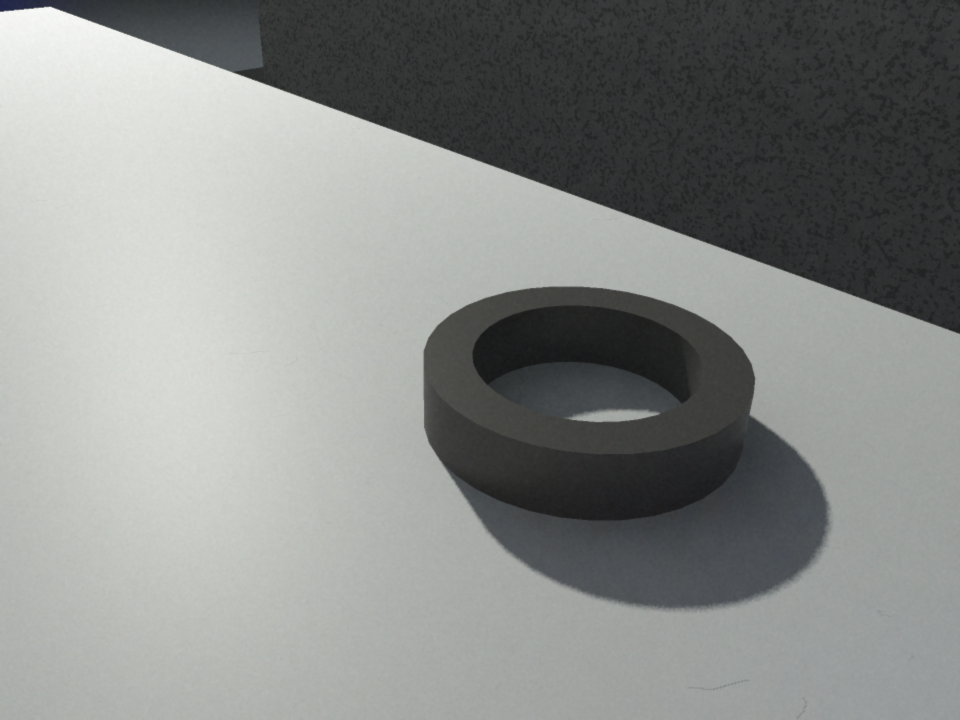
Roughly how far is the spot at (613, 414) from the spot at (457, 381) in the actual scene? Round it. 6 centimetres
Compute the norm of the vector from the spot at (562, 440) to the spot at (401, 439). Round it. 6 centimetres
What's the depth of the spot at (584, 416) in this frame? Round it. 32 centimetres
Camera-to-spot at (401, 439) range? Round it. 30 centimetres
Please tell me the depth of the spot at (457, 381) as seen from the camera. Round it. 29 centimetres
What's the depth to the spot at (613, 414)? Round it. 32 centimetres
How far is the spot at (895, 684) from where the picture was taken? Round it. 22 centimetres
From where this photo was taken, how far away is the spot at (489, 422)? Round it. 27 centimetres
